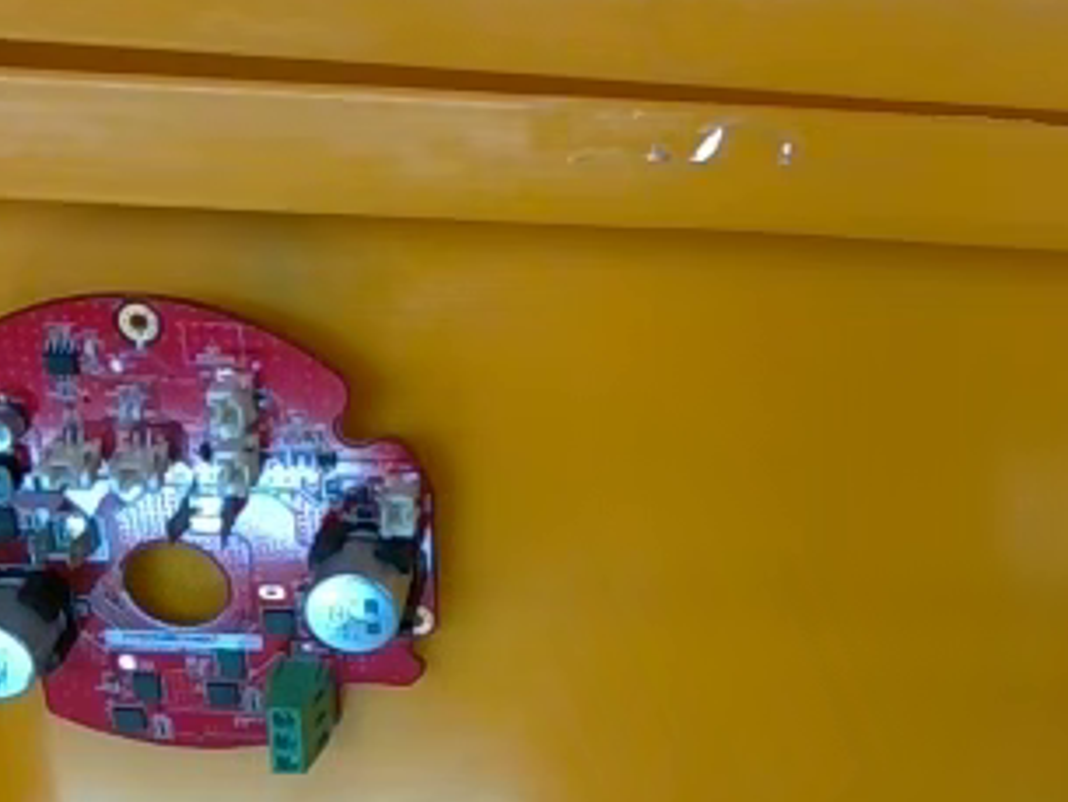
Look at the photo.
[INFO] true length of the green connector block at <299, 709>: 2 cm.
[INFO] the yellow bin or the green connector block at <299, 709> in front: The yellow bin.
